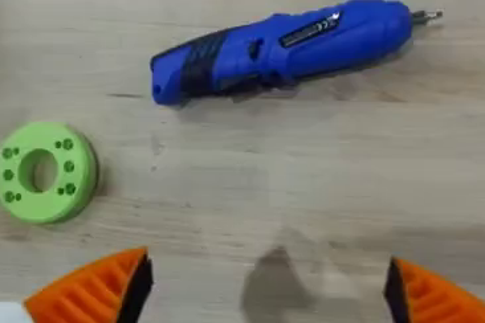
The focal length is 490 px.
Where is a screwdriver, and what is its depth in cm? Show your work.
Pixel: (276, 48)
Edge pixels: (152, 77), (441, 15)
Size in the image = sqrt((441 - 152)**2 + (77 - 15)**2) = 296 px
True size ~ 23.4 cm
Depth = focal length * true size / size in the image = 490 * 23.4 / 296 = 38.7 cm
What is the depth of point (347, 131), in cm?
39.0
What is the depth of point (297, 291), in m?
0.387
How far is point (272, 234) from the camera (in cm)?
39.4
